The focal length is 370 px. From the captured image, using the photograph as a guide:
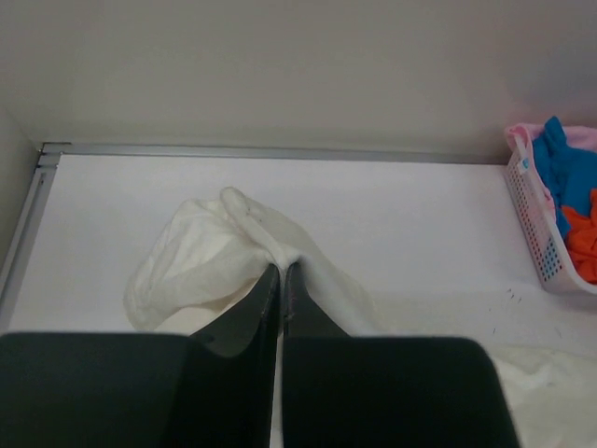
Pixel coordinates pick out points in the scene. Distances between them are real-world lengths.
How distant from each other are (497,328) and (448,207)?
0.240 metres

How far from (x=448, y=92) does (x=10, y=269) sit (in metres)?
0.781

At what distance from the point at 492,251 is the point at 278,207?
1.348 feet

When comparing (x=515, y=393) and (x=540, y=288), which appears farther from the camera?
(x=540, y=288)

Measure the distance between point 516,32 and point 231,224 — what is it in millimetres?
600

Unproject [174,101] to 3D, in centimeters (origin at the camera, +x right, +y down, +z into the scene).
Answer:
(-21.1, -21.5, 62.2)

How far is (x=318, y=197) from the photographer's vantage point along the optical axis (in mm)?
693

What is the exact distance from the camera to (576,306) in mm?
650

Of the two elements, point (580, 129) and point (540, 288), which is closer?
point (540, 288)

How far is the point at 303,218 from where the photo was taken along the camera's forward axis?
665 millimetres

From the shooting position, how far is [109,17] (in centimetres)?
48.8

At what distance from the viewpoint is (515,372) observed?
57.2 cm

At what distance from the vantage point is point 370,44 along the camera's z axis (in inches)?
21.77

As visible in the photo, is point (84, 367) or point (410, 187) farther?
point (410, 187)

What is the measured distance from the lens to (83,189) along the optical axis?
2.085 ft

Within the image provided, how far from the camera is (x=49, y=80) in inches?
22.32

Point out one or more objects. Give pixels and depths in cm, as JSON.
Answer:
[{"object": "white basket", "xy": [538, 233], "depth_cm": 65.6}, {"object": "small blue tag", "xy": [524, 164], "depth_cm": 67.1}]

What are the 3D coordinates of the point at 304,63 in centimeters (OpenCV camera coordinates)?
(1.0, -25.8, 57.6)
